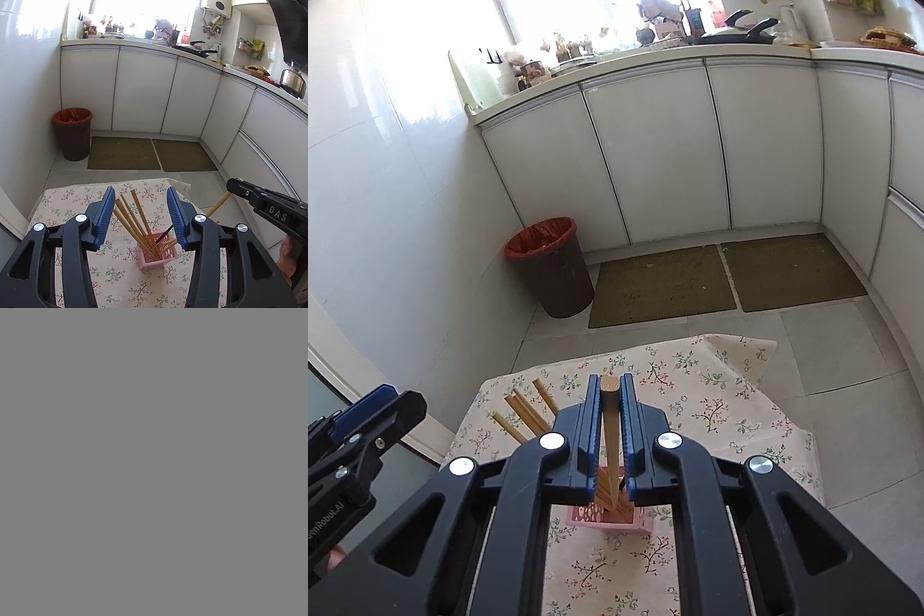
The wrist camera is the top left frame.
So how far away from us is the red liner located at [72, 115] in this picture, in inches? 34.3 inches
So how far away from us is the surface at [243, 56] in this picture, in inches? 41.9 inches
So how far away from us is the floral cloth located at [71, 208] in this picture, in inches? 14.8 inches
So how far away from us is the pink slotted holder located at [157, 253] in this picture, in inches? 11.2 inches
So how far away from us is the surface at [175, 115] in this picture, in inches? 45.4 inches
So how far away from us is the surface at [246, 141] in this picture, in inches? 32.0 inches
